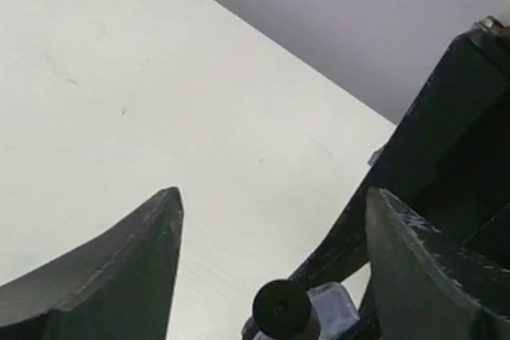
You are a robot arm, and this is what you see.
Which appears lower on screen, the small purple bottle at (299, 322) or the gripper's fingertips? the small purple bottle at (299, 322)
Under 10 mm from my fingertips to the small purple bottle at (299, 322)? no
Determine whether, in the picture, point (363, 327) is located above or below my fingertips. below
